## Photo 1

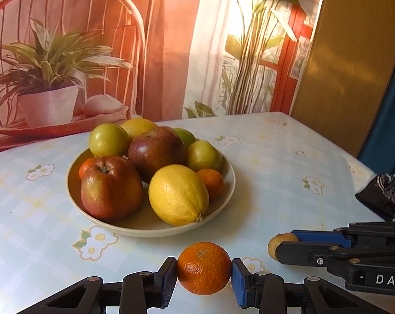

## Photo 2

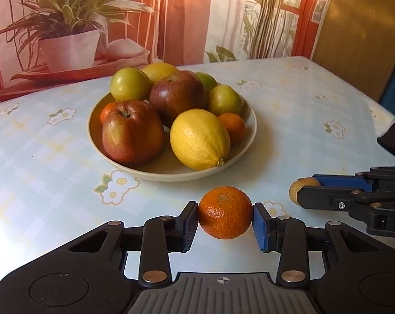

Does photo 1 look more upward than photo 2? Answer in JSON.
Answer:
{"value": "yes"}
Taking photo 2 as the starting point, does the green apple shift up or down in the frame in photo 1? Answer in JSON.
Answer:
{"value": "down"}
